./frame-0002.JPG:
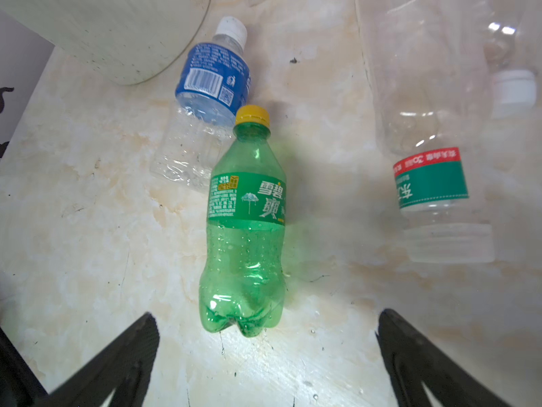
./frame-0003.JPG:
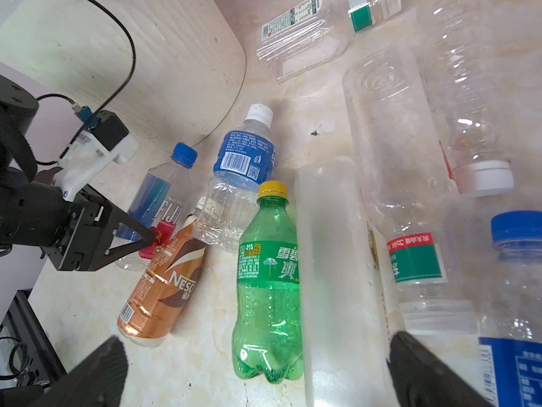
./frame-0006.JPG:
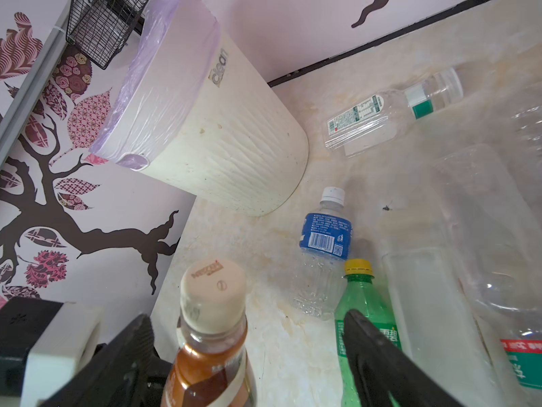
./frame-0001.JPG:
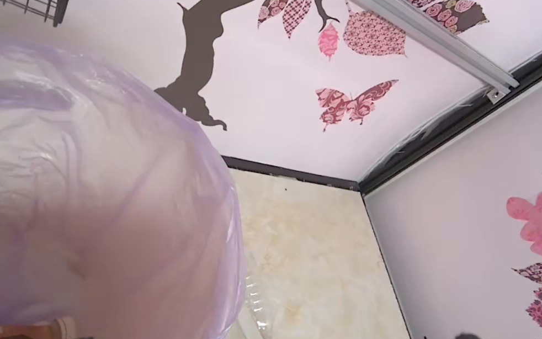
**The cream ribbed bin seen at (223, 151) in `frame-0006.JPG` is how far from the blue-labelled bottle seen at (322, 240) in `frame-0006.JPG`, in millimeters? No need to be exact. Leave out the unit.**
174

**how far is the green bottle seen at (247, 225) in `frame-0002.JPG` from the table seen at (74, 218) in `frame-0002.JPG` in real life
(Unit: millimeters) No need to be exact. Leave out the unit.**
298

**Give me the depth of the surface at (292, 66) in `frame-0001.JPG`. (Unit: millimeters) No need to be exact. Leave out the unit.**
649

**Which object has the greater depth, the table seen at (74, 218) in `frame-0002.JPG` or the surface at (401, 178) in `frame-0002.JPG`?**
table seen at (74, 218) in `frame-0002.JPG`

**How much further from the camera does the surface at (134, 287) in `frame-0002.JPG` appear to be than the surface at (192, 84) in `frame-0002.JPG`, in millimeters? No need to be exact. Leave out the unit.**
59

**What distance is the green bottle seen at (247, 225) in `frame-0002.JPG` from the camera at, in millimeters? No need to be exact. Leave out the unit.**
152

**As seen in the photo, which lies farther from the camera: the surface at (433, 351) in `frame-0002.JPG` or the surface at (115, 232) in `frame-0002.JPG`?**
surface at (115, 232) in `frame-0002.JPG`

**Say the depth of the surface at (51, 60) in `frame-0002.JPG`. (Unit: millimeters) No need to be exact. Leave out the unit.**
432

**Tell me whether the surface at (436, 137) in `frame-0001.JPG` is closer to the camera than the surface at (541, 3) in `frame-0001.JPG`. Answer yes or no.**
no

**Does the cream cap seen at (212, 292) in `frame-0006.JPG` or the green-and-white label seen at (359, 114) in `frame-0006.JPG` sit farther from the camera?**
green-and-white label

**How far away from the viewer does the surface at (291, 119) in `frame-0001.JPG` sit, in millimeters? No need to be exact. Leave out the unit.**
783

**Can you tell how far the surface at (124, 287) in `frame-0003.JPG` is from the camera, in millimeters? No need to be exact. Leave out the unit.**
406

